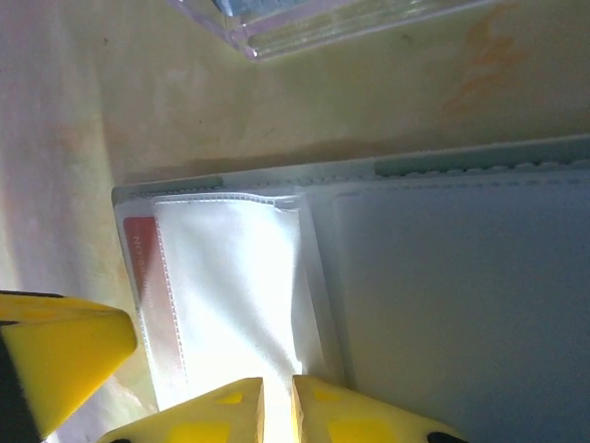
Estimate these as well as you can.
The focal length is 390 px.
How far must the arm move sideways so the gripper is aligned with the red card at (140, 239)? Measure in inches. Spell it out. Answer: Two inches to the left
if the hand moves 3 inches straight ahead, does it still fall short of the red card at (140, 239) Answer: Nope
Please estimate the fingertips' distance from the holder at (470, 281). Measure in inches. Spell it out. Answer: Two inches
